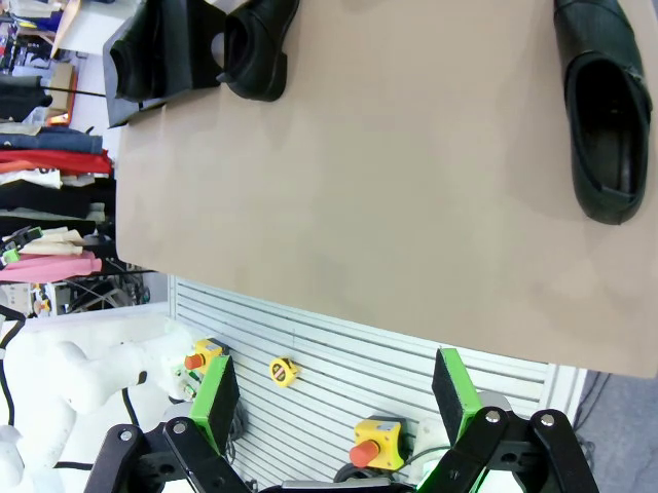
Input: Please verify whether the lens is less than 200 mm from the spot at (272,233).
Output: No.
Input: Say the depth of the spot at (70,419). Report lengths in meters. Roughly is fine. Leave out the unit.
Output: 0.65
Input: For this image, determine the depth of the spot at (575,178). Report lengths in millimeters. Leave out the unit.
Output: 271
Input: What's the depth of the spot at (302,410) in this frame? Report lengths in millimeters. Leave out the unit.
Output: 741
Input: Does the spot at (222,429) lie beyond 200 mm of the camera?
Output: No.
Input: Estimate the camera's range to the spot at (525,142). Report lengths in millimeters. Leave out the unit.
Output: 333
